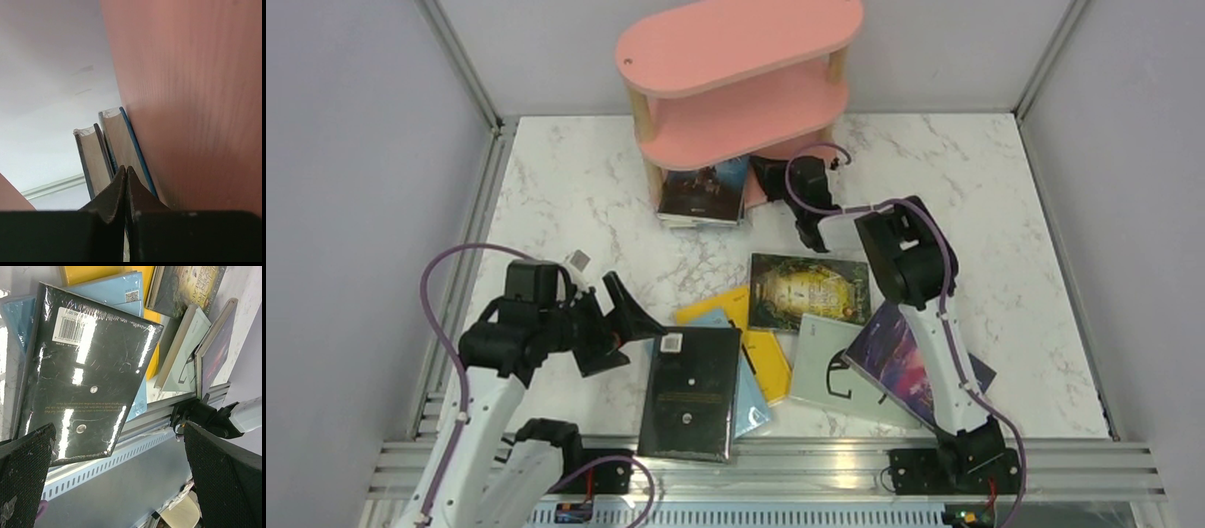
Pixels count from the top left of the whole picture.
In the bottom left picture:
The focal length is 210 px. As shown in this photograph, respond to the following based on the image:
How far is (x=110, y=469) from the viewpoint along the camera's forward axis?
0.450 m

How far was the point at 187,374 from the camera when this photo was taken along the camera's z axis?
1.491ft

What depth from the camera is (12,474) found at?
8.8cm

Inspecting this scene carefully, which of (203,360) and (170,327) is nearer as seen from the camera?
(170,327)

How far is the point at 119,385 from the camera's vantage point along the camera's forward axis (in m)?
0.277

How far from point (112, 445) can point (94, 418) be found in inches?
2.91

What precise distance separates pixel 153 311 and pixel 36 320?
0.165 meters

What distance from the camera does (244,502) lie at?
7.6cm

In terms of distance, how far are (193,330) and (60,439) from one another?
0.279 metres

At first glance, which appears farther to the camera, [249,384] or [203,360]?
[249,384]

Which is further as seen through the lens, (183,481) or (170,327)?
(183,481)

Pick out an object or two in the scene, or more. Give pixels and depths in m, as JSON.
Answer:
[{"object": "black book", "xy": [90, 375], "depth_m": 0.242}]

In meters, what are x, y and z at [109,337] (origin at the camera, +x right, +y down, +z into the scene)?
(-0.024, -0.065, 0.231)

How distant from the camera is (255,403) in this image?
0.452 meters

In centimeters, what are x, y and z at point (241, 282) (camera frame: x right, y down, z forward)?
(27.1, -28.1, 53.2)

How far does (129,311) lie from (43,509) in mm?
326

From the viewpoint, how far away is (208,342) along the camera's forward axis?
425 mm

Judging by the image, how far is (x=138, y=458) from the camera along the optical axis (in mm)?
521
